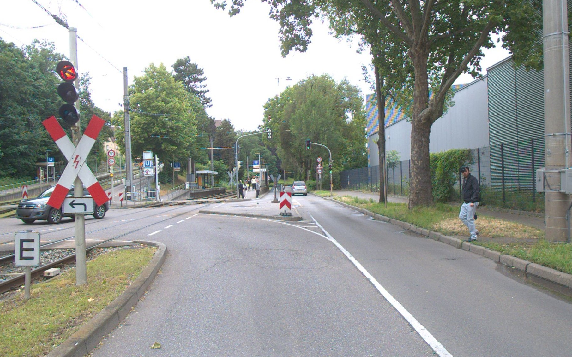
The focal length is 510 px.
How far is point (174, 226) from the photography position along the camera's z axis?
1806 centimetres

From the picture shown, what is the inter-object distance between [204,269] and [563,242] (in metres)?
6.76

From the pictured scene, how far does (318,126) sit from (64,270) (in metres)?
57.3

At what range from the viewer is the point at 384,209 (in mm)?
23469

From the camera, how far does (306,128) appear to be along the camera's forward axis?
218ft

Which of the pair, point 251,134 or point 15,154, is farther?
point 15,154

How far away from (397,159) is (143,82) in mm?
31193

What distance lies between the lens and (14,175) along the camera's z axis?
229 ft

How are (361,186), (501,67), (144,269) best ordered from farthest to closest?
(361,186) > (501,67) > (144,269)

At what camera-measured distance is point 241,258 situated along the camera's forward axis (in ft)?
33.7

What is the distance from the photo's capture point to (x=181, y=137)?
59.7 m

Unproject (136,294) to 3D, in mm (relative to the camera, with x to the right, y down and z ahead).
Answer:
(-1876, 1392, 6420)

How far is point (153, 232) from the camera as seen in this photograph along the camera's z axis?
1599 cm

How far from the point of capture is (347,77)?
75.7 metres

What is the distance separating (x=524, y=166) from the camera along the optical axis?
19.0 m

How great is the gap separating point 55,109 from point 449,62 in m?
68.1

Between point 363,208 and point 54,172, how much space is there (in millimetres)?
64134

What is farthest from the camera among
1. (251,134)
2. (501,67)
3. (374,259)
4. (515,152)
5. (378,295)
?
(251,134)

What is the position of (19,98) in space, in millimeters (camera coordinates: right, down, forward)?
(-34160, -9749, 65711)

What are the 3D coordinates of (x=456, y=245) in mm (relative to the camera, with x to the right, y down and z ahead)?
(4319, 1613, 12872)

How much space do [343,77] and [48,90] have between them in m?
42.3

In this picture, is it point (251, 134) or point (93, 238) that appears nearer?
point (93, 238)

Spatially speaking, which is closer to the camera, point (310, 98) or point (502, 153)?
point (502, 153)
